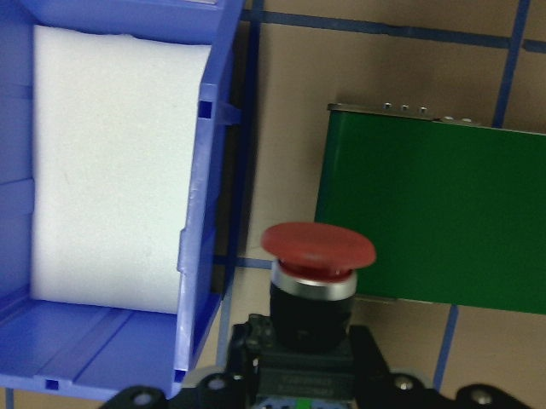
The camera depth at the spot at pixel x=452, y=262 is 13.2 inches.
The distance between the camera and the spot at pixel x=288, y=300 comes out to 5.3 inches.
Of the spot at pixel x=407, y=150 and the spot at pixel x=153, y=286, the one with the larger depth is the spot at pixel x=153, y=286.
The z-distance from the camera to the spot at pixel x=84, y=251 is 15.3 inches.
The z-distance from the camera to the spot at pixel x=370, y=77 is 14.8 inches.
